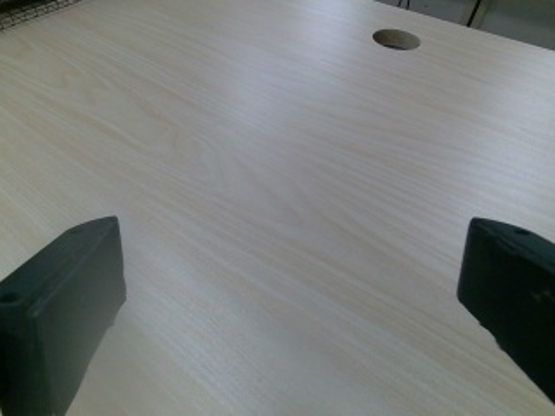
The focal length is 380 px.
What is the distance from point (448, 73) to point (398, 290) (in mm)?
248

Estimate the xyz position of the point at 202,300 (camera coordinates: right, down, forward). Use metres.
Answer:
(-0.038, 0.046, 0.186)

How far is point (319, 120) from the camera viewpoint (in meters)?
0.29

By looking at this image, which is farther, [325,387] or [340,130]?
[340,130]

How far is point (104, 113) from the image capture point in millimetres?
285

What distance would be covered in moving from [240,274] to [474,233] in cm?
12.9

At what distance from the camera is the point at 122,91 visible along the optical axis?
1.009ft

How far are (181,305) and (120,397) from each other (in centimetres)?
4.7

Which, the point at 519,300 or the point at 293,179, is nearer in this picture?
the point at 519,300

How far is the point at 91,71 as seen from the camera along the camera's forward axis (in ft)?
1.07

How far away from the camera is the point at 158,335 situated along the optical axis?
173mm

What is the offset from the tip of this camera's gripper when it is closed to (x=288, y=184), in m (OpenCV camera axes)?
(0.005, -0.022, 0.133)

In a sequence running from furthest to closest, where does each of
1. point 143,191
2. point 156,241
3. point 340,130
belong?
point 340,130 > point 143,191 > point 156,241

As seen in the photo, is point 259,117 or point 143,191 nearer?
point 143,191

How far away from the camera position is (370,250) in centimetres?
21.4

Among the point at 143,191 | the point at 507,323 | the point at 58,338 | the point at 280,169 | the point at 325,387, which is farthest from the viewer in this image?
the point at 280,169

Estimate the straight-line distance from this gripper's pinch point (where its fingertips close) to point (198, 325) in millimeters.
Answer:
91

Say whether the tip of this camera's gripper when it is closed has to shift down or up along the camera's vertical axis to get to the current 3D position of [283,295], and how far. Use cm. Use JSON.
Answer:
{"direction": "down", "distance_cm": 3.8}

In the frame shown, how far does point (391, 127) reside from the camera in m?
0.29

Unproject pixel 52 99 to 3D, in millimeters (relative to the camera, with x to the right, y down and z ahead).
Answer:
(-182, -88, 294)

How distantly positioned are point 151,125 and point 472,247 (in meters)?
0.24

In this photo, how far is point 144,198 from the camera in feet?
0.75

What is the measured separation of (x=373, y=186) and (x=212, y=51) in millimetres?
217

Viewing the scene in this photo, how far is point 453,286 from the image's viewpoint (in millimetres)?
202

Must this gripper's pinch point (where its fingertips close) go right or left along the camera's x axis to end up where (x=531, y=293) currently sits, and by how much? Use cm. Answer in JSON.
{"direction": "right", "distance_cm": 4.7}

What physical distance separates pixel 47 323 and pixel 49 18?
458mm

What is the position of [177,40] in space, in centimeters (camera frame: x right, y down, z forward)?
(-10.1, -16.8, 37.2)
